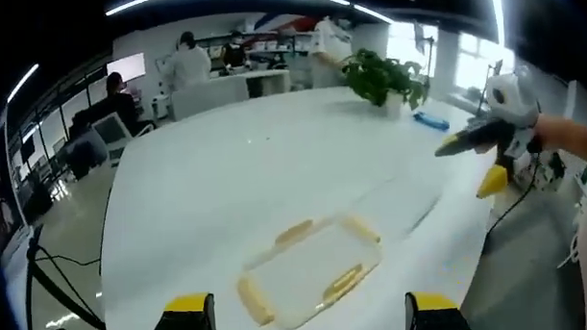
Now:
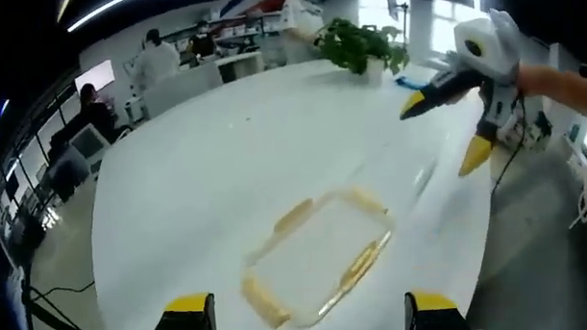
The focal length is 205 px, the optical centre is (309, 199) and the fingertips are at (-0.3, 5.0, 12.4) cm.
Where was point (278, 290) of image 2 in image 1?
[269, 294]
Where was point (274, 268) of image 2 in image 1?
[269, 275]
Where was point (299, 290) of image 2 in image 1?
[287, 296]
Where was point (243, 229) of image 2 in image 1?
[247, 238]
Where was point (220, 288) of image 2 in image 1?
[218, 287]
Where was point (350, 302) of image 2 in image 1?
[332, 314]
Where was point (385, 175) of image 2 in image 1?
[385, 207]
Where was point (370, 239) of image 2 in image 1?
[357, 261]
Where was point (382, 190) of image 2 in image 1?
[379, 221]
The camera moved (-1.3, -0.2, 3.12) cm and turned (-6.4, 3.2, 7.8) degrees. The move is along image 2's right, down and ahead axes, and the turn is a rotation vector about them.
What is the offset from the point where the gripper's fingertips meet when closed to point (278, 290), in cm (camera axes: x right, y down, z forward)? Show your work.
Same point in image 1: (269, 294)
Lens distortion: too large to triangulate
Depth by eye ≈ 20.4 cm
Right of the camera ≈ -3.4 cm
Down from the camera ≈ 9.9 cm
Offset = (right, down, depth) − fingertips = (-3.4, 9.9, 20.4) − (-0.3, 5.0, 12.4) = (-3.1, 4.9, 8.0) cm
Would closing now pinch that exact spot? no
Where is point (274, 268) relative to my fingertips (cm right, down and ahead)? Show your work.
Same point in image 1: (269, 275)
Lens distortion: too large to triangulate
Depth by eye ≈ 22.3 cm
Right of the camera ≈ -4.1 cm
Down from the camera ≈ 8.0 cm
Offset = (right, down, depth) − fingertips = (-4.1, 8.0, 22.3) − (-0.3, 5.0, 12.4) = (-3.8, 3.0, 9.9) cm
Would closing now pinch that exact spot? no
